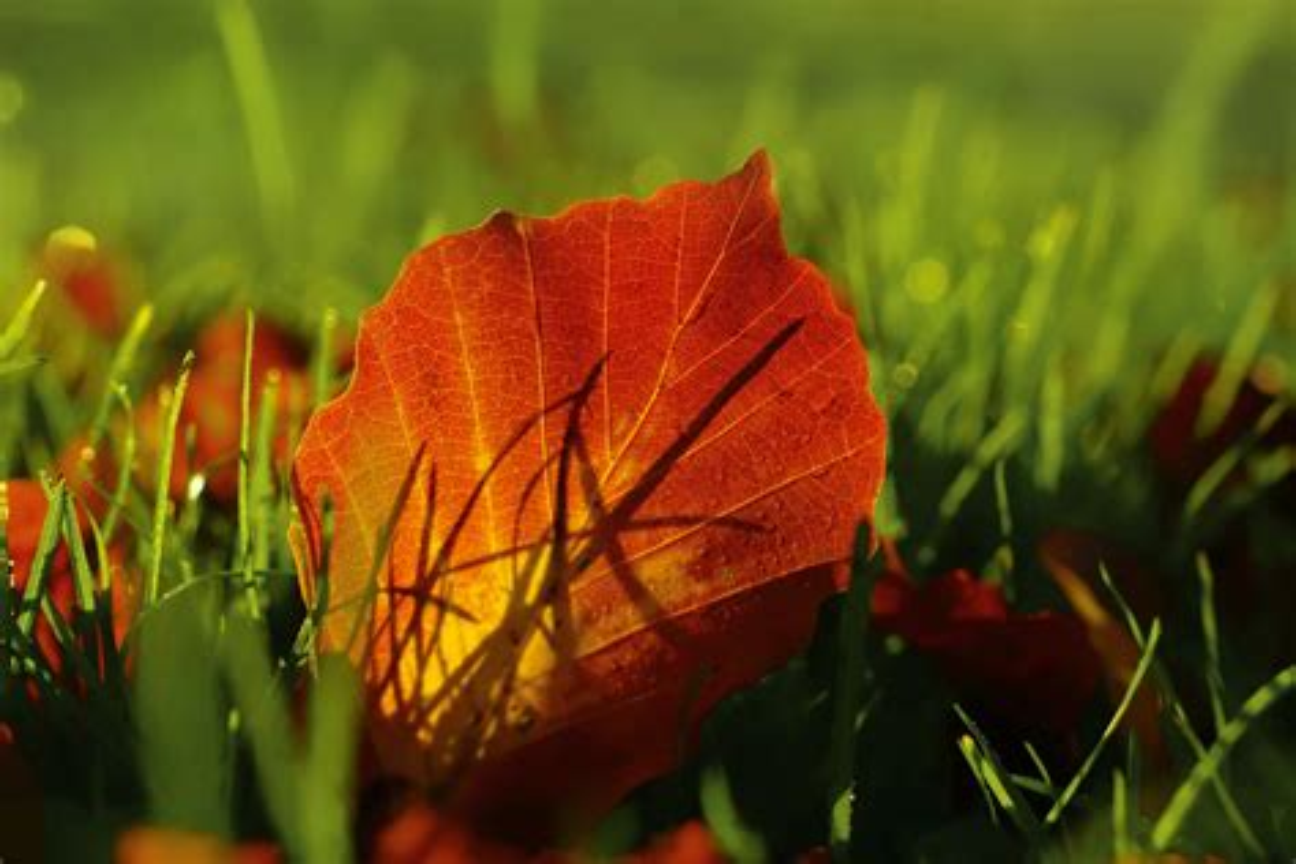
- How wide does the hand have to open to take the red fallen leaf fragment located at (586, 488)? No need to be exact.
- 0.05 m.
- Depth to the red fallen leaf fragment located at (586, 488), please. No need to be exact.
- 0.26 m.
